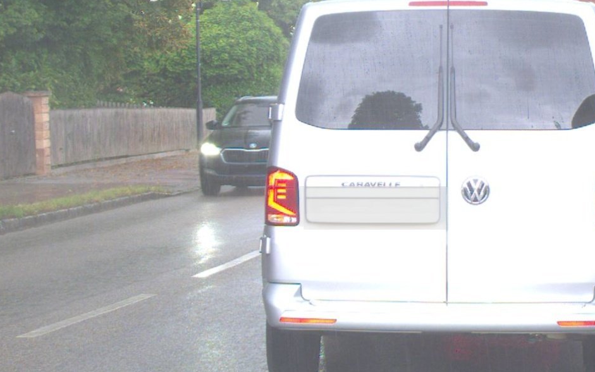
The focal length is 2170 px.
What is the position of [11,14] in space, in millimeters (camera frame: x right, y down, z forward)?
(-4728, -2817, 35749)

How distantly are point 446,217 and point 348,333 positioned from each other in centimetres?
71

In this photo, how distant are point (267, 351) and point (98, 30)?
95.8ft

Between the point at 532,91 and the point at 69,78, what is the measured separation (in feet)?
94.1

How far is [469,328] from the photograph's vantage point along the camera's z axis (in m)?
10.1

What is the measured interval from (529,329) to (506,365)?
22 cm

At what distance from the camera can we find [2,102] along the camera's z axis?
110 ft

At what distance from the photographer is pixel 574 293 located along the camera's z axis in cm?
1007

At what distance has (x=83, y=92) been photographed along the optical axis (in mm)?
40206

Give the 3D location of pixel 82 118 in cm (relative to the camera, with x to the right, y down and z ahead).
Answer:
(-388, -120, 3905)

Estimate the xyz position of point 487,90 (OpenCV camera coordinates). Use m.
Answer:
(0.89, -0.44, 10.10)

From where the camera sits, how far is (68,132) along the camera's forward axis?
3780 cm

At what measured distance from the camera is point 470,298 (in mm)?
10114

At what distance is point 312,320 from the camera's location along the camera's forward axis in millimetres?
10195

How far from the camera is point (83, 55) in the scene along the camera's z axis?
3934cm

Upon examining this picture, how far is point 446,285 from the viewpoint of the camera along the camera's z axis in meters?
10.1
